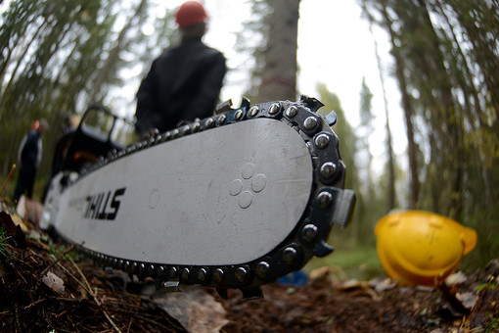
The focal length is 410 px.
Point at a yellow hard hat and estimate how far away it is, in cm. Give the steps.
Location: (421, 246)
Edge pixels: (376, 245), (474, 247)
Apparent span = √((474 - 376)² + (247 - 245)²) = 98 px
True span ≈ 22.5 cm
Distance from the camera = focal length × true span / apparent span = 410 × 22.5 / 98 = 94.1 cm
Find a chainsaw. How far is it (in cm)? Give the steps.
Location: (210, 199)
Edge pixels: (40, 222), (342, 178)
Apparent span = √((342 - 40)² + (222 - 178)²) = 305 px
True span ≈ 38.4 cm
Distance from the camera = focal length × true span / apparent span = 410 × 38.4 / 305 = 51.6 cm
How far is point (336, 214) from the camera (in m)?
0.430
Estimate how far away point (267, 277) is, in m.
0.451
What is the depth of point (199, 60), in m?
0.839
